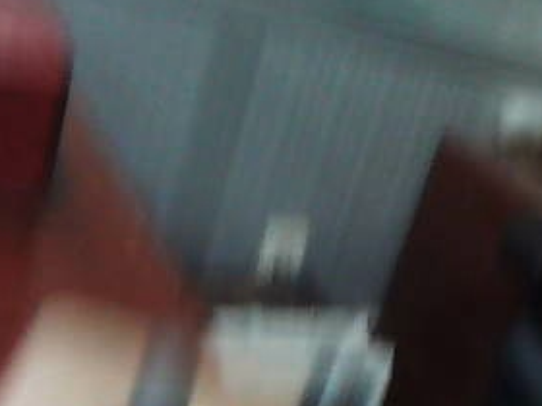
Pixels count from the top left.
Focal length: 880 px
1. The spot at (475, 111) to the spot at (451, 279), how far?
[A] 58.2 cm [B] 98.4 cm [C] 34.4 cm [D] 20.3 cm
C
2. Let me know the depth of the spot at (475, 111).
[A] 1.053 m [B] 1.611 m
B
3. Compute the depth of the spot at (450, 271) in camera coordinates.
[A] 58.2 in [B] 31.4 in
A
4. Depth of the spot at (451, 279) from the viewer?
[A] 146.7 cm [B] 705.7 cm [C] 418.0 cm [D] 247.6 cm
A
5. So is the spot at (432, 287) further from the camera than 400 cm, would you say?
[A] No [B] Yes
A
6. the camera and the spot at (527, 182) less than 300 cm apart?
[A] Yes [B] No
A
